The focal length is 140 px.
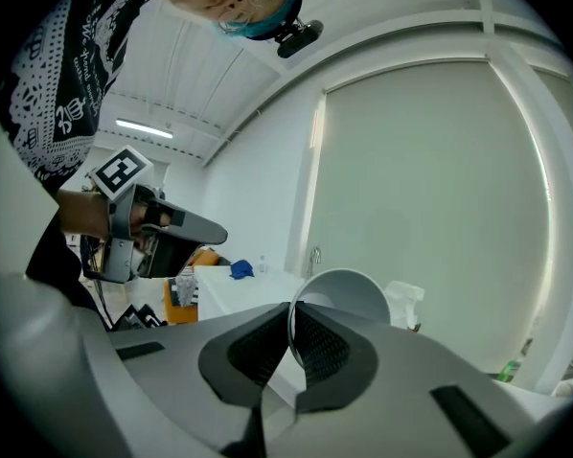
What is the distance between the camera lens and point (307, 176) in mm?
1055

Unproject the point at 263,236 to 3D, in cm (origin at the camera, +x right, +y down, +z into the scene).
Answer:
(-19.7, 6.0, 118.8)

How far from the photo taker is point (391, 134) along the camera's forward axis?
0.69 meters

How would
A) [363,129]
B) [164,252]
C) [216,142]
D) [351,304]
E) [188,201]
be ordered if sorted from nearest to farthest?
1. [351,304]
2. [164,252]
3. [363,129]
4. [216,142]
5. [188,201]

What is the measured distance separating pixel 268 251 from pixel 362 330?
1.07m

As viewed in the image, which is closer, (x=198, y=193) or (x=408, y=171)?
(x=408, y=171)

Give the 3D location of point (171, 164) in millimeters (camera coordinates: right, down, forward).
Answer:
(-3200, -1788, 3198)

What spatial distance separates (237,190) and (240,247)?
76.7cm

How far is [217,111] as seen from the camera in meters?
1.97

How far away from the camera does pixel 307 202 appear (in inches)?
42.24

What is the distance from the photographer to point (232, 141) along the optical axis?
241.4 cm

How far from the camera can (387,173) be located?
2.318 ft

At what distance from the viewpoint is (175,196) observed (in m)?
3.35

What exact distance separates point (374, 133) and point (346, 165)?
30.2cm

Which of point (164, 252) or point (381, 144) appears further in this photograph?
point (381, 144)

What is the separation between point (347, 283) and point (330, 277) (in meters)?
0.02

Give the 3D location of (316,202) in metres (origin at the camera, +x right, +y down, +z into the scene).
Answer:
(0.228, -0.201, 1.061)

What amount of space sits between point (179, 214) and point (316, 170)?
1.12 m

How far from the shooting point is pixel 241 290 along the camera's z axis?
65.6 cm

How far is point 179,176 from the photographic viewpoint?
3384 millimetres

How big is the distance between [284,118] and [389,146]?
110.6 centimetres

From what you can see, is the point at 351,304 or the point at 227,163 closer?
the point at 351,304

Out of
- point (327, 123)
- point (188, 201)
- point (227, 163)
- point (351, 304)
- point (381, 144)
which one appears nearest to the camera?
point (351, 304)
